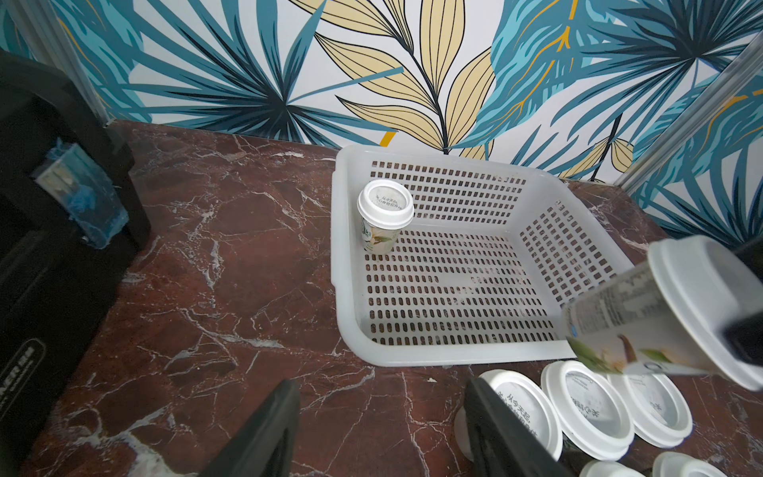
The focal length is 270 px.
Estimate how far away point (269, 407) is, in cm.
7.7
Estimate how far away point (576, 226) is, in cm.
37.6
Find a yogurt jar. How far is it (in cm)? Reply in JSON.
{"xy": [385, 199], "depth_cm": 34.7}
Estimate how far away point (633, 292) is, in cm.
14.8
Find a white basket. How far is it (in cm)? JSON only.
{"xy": [504, 247], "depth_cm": 44.3}
